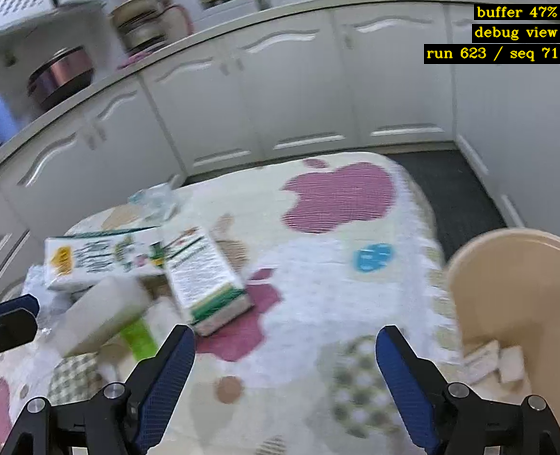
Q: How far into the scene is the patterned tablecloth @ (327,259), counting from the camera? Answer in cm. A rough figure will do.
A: ~25 cm.
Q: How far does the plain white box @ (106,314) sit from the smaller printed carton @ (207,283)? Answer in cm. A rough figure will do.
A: ~9 cm.
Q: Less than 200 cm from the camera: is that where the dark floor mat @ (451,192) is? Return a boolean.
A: True
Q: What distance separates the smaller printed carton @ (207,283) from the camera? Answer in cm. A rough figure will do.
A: ~22 cm.
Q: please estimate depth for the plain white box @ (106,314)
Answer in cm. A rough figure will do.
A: ~20 cm.
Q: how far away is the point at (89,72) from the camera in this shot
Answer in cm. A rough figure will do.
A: ~96 cm.
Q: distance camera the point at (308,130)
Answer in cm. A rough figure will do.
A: ~132 cm.
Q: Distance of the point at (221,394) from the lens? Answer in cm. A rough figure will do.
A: ~18 cm.
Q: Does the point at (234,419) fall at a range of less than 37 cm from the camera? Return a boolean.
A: True
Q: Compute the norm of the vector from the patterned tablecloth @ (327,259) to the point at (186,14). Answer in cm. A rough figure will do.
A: ~188 cm.
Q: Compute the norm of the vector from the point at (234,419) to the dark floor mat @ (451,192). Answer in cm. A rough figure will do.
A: ~113 cm.
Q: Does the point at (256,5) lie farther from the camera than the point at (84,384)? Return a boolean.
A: True
